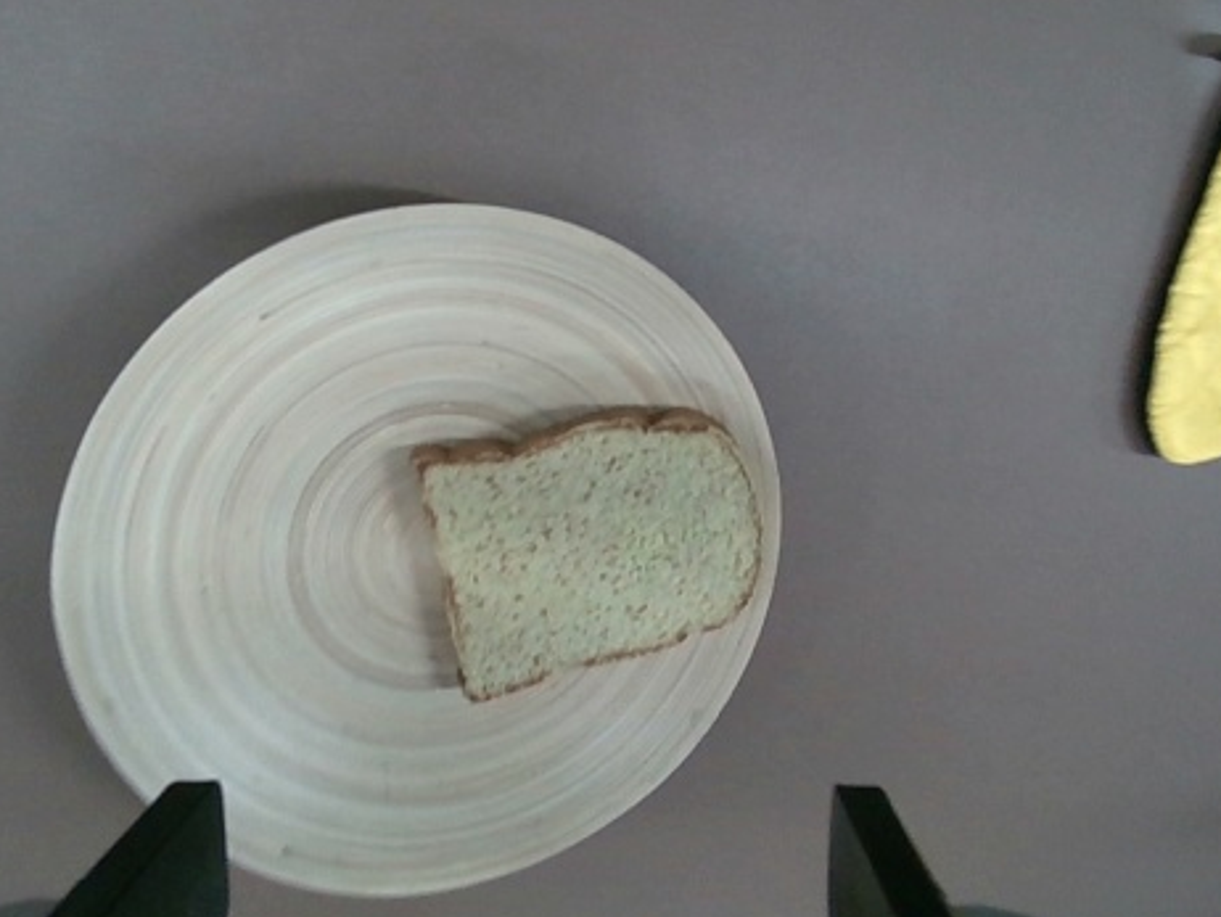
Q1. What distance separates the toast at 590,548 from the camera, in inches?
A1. 17.5 in

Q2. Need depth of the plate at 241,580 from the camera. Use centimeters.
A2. 41.8 cm

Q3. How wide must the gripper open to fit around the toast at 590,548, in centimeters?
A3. 14.0 cm

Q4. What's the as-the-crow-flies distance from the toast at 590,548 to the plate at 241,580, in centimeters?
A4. 14.6 cm

